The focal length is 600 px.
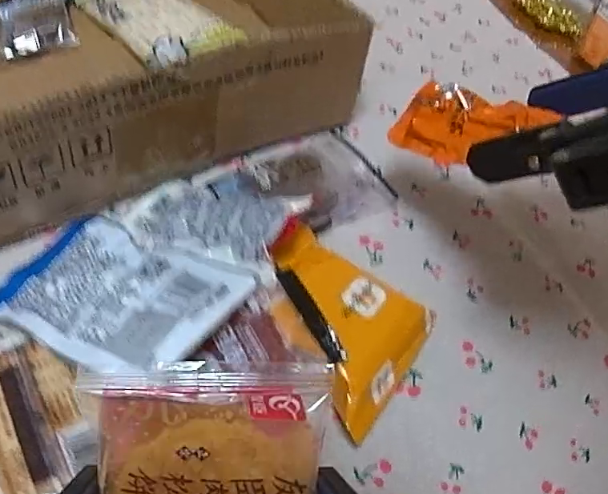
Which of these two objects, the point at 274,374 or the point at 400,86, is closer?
the point at 274,374

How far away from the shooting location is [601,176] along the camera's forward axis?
16.8 centimetres

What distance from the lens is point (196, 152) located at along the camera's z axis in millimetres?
304

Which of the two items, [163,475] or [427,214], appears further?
[427,214]

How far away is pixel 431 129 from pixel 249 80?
0.090 m

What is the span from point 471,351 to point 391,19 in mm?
304

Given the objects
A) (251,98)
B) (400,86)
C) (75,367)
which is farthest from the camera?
(400,86)

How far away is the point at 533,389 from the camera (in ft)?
0.898

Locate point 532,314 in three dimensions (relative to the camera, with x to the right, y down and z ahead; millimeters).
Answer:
(123, 32, 303)

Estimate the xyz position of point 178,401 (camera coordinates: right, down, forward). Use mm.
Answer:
(-32, 39, 145)

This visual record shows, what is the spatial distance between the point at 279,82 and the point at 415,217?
0.104m

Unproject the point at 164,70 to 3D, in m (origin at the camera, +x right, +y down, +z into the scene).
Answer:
(-0.059, -0.080, 0.251)

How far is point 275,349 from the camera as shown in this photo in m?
0.232

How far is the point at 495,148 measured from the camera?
22.0cm

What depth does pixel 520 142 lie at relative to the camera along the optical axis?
0.693 feet

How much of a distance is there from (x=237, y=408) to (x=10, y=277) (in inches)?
6.65

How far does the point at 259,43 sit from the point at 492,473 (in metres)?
0.223

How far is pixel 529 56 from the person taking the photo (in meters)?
0.478

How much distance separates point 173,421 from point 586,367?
23.5cm

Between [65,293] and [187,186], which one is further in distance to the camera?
[187,186]

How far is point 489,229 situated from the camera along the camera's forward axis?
33.5 cm

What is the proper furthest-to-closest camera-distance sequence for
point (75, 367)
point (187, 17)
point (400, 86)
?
1. point (400, 86)
2. point (187, 17)
3. point (75, 367)

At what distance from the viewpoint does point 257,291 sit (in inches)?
9.59
